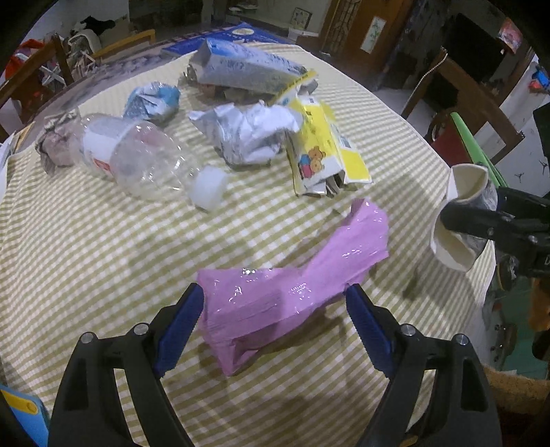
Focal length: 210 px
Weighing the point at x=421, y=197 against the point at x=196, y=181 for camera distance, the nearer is the point at x=196, y=181.
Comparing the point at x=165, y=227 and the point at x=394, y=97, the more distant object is the point at x=394, y=97.
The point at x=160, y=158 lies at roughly thirteen centimetres from the camera.
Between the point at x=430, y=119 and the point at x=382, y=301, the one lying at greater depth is the point at x=430, y=119.
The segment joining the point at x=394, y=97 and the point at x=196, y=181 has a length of two hundred ninety-six centimetres.
